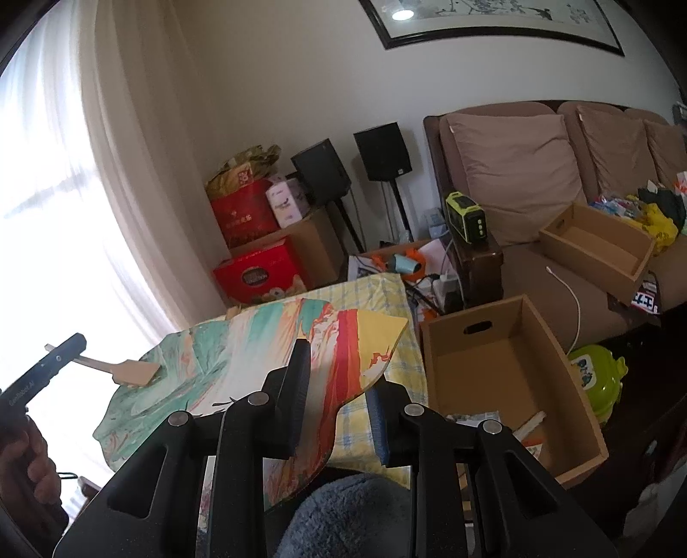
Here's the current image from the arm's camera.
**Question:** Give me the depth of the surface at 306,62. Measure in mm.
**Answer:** 881 mm

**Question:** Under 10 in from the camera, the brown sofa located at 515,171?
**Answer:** nope

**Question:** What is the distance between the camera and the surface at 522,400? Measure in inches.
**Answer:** 14.5 in

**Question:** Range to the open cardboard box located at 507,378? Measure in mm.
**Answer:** 426 mm

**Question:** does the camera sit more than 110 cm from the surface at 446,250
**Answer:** nope

